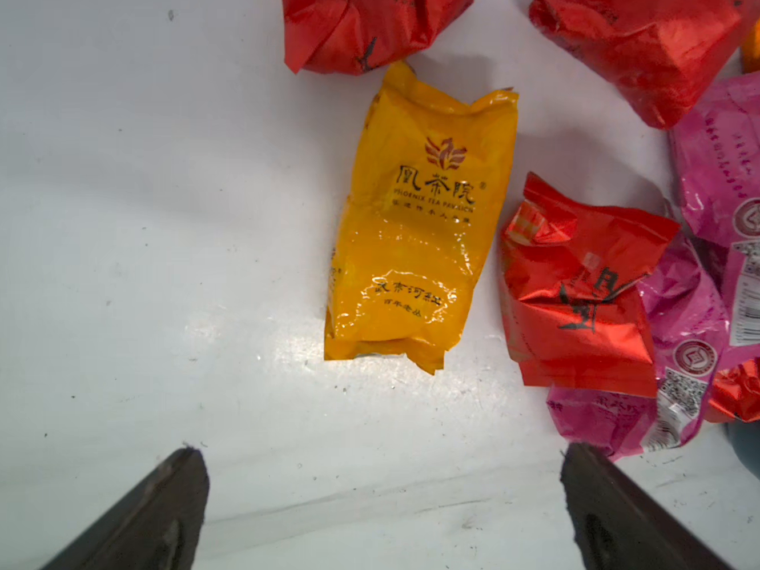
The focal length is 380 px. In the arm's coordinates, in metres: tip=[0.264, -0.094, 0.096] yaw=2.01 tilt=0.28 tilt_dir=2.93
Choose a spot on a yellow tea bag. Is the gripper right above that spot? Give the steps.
Yellow tea bag: pixel (417, 231)
Where the gripper would land: (336, 338)
Gap right in the picture ≈ 0.029 m
Gap up in the picture ≈ 0.041 m
Picture right, in the arm's axes = (cos(yaw), sin(yaw)) = (cos(2.01), sin(2.01)) = (-0.425, 0.905)
Picture up, in the arm's axes = (-sin(yaw), cos(yaw)) = (-0.905, -0.425)
Move = gap right · picture right + gap up · picture up = 0.029 · (-0.425, 0.905) + 0.041 · (-0.905, -0.425) = (-0.049, 0.009) m
New position = tip + move = (0.264, -0.094) + (-0.049, 0.009) = (0.215, -0.085) m
Length of the move = √((-0.049)² + 0.009²) = 0.050 m
Lined up (within 0.02 m)? 0.050 ≥ 0.02, so no
